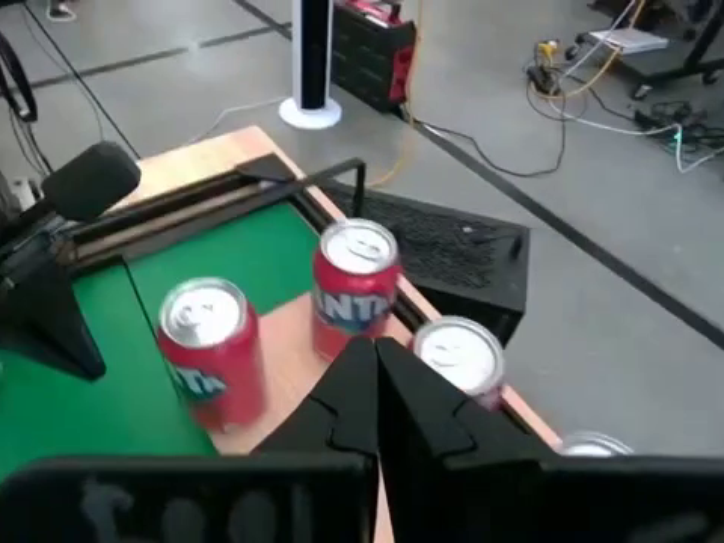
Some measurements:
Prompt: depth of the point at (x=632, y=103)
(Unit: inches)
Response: 106.8 in

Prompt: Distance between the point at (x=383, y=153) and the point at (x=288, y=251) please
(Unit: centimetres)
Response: 171.9 cm

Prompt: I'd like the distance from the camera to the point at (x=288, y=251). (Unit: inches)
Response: 22.5 in

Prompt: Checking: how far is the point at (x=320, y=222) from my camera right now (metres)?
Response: 0.593 m

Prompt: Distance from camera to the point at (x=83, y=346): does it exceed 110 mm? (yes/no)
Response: yes

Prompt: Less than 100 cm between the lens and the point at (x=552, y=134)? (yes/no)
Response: no

